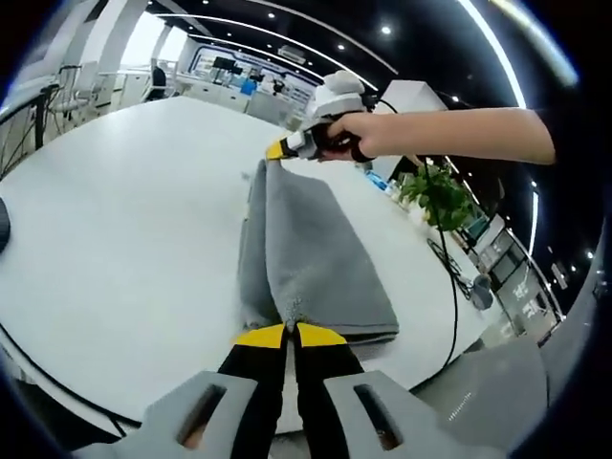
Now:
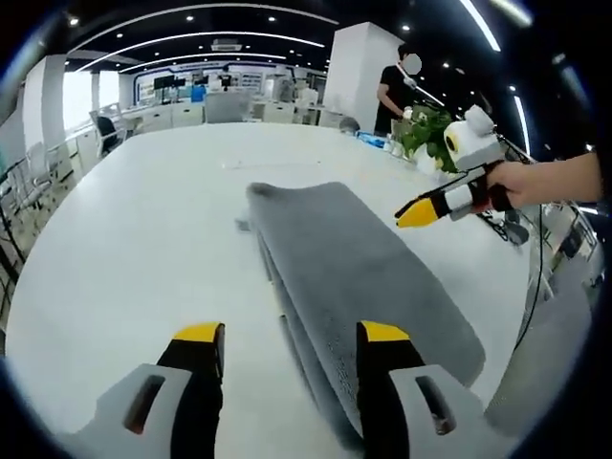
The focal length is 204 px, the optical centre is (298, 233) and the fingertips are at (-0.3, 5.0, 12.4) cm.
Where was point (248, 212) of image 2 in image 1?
[252, 183]
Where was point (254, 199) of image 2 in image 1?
[261, 172]
